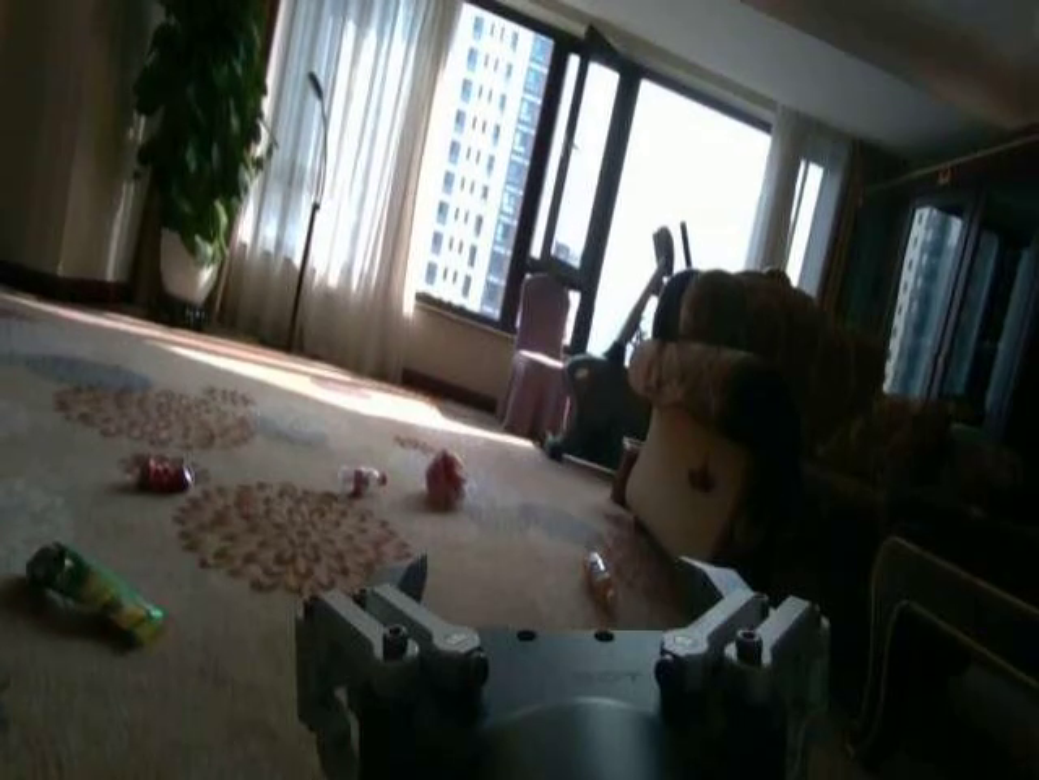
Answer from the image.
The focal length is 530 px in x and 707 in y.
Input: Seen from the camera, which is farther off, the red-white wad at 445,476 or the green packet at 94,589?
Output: the red-white wad
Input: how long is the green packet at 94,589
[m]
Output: 0.253 m
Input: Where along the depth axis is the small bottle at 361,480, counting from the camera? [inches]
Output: 66.6 in
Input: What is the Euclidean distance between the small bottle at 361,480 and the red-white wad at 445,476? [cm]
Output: 30.0 cm
